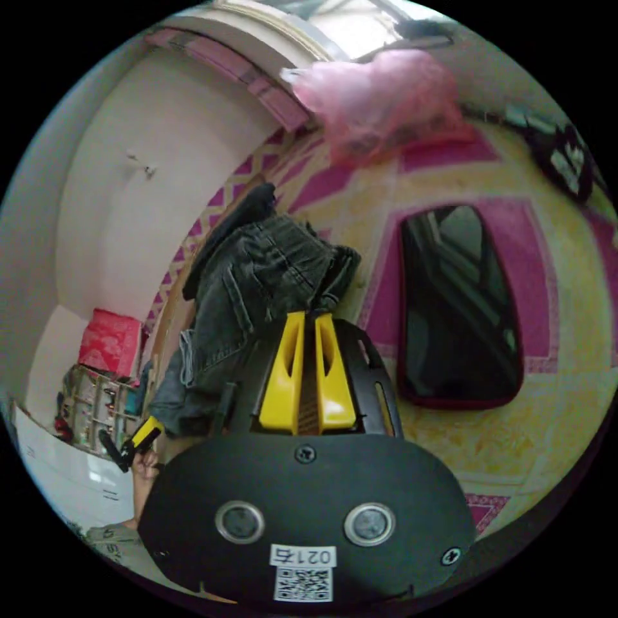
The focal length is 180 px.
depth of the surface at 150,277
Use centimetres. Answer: 186.3 centimetres.
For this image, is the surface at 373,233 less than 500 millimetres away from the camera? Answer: Yes
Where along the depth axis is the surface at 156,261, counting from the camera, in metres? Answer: I'd estimate 1.762 metres.
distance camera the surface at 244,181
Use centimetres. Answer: Roughly 150.7 centimetres.
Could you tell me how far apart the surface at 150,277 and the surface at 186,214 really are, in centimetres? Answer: They're about 104.6 centimetres apart.
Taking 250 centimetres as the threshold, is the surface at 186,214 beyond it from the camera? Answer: No
